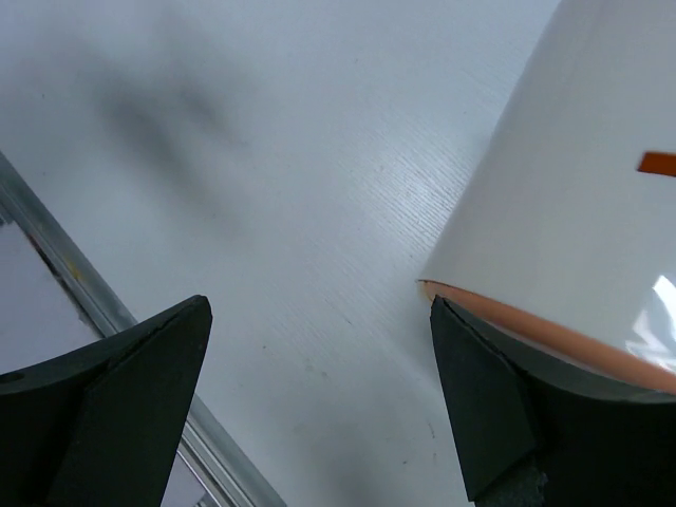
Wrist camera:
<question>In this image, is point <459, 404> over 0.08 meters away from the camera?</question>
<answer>Yep</answer>
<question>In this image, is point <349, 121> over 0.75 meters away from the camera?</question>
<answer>Nope</answer>
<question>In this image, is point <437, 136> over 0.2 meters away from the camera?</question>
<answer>Yep</answer>
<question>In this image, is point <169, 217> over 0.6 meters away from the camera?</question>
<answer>Nope</answer>
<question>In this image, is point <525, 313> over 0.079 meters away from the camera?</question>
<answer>Yep</answer>
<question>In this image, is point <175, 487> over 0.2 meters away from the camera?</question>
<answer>Yep</answer>
